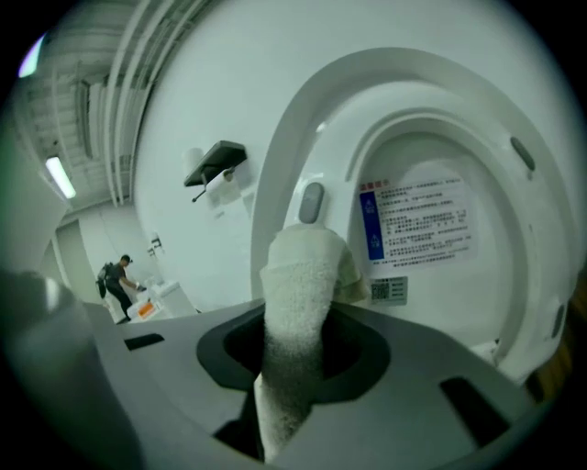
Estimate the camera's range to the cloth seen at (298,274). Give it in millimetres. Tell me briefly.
74 millimeters.
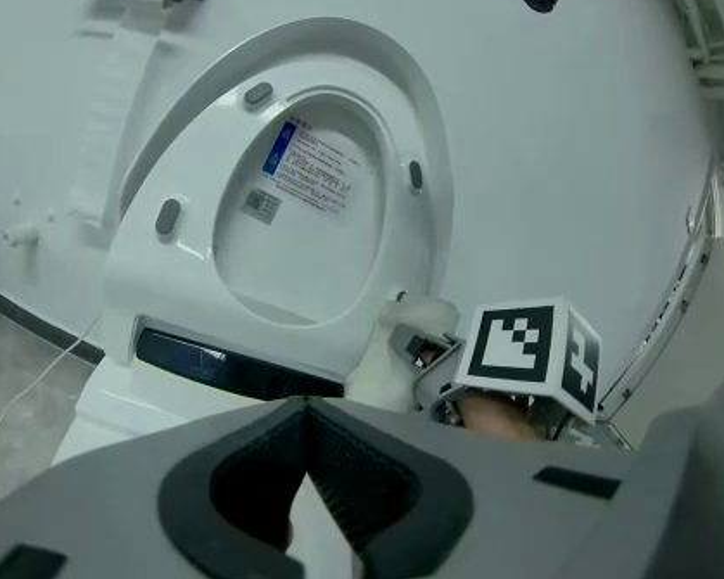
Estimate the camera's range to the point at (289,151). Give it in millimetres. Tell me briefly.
318 millimeters.
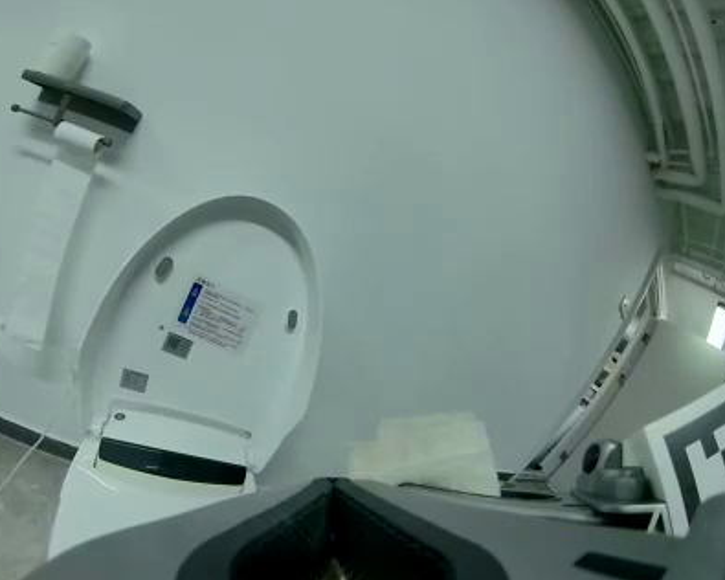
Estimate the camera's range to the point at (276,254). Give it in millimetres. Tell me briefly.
532 millimeters.
